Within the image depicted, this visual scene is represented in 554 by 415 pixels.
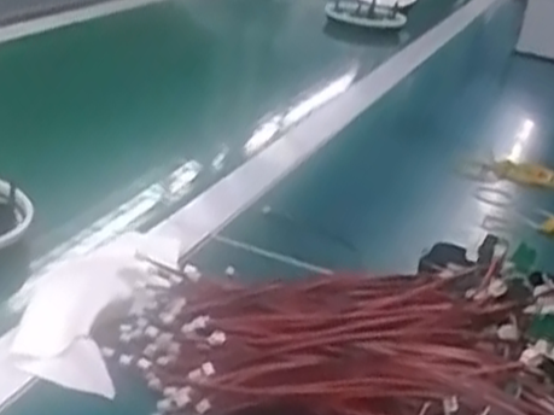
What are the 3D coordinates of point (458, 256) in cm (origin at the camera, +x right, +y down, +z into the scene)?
(13.4, 3.6, 69.9)

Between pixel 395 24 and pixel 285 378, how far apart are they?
3.639 ft

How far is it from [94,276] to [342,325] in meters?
0.16

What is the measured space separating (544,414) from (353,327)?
0.352ft

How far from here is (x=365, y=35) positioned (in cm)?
150.1

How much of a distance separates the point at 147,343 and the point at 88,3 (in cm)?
146.8

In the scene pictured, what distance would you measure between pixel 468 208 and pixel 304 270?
257 mm

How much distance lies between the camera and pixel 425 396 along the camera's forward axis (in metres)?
0.47

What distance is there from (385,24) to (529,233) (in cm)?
73.3

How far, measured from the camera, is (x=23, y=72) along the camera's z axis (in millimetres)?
2033

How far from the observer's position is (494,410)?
0.46 metres

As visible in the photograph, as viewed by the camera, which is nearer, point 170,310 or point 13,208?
point 170,310

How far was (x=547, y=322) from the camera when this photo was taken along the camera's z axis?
0.51 meters

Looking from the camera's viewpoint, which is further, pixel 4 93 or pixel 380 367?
pixel 4 93

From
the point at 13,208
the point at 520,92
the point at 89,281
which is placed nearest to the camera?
the point at 89,281

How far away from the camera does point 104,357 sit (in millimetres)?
530

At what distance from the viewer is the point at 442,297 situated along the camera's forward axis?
55.2 centimetres

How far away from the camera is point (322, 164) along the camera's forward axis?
3.127ft

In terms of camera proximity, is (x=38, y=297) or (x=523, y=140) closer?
(x=38, y=297)

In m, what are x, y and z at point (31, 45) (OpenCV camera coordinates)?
(-0.532, -0.353, 1.984)

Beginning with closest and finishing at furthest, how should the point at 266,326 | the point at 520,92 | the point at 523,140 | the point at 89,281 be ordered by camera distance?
1. the point at 266,326
2. the point at 89,281
3. the point at 520,92
4. the point at 523,140

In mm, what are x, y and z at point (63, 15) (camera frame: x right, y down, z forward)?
(-445, -402, 1905)

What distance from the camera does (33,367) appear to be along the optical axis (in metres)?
0.51
